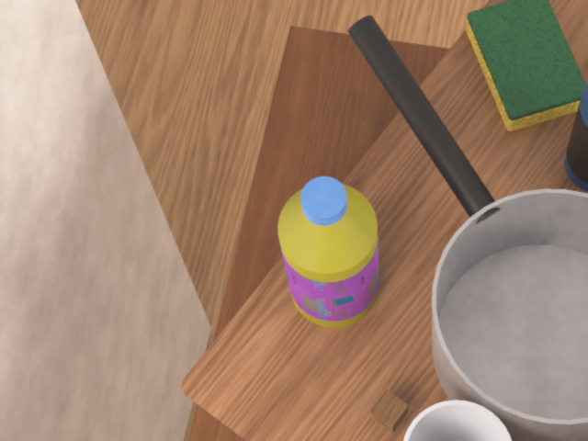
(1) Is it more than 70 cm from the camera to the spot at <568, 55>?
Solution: Yes
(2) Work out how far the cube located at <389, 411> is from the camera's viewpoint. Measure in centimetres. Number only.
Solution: 92.4
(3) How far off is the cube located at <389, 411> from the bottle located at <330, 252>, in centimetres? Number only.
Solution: 14.1
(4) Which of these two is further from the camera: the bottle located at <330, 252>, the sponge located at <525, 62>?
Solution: sponge
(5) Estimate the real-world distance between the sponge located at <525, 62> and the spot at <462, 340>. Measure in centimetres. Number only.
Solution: 23.5
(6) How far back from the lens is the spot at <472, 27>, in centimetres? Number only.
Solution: 104.1
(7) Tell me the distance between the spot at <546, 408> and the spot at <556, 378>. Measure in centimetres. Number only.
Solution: 2.4
